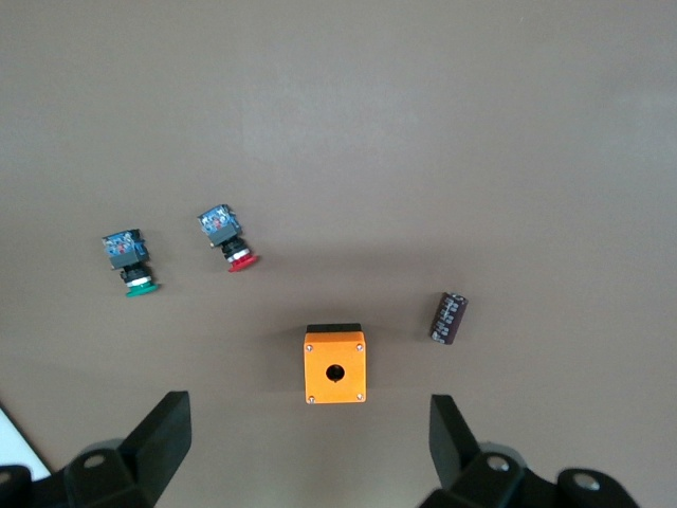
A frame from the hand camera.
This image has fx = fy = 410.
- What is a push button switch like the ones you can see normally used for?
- It is pressed by hand to start, stop or signal something in an electrical circuit.
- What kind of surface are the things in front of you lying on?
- A plain, smooth grey-beige surface
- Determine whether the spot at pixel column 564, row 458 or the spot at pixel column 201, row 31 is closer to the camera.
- The spot at pixel column 201, row 31
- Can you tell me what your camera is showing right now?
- Two push button switches, one green and one red, lie on a plain surface with an orange box that has a round hole and a small dark cylinder with light printing, while black gripper parts show at the bottom.
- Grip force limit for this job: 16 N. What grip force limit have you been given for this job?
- The grip force limit for this job is 16 N.
